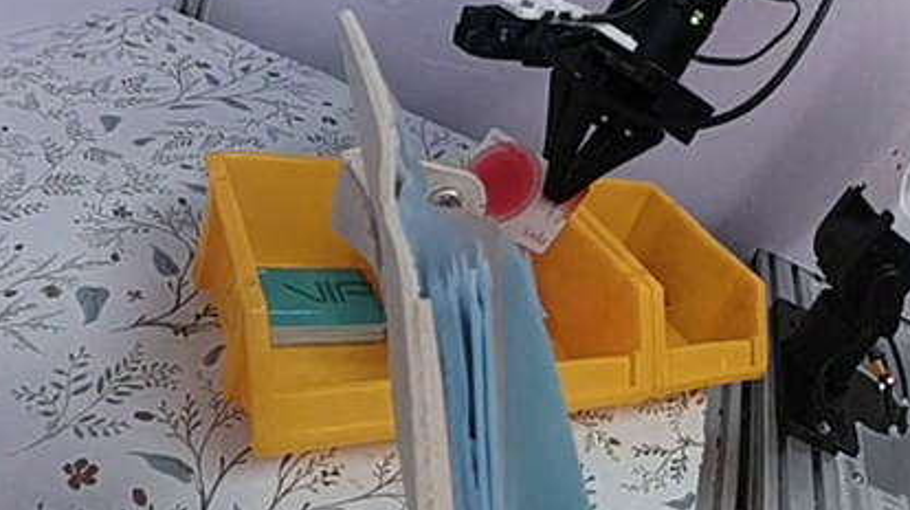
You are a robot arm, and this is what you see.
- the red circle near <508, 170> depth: 0.445 metres
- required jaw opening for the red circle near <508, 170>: 0.034 metres
